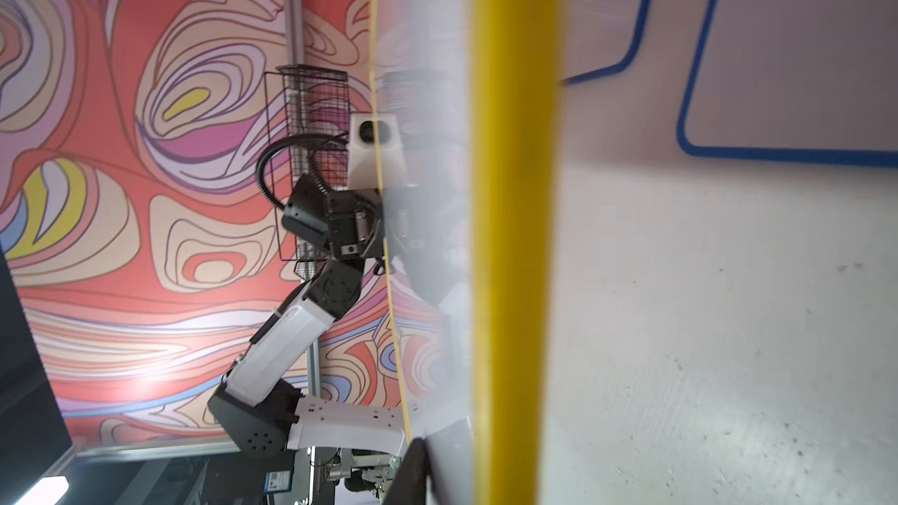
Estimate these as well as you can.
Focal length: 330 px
[INFO] gripper tip distance to the blue-rimmed board at pixel (817,81): 224 mm
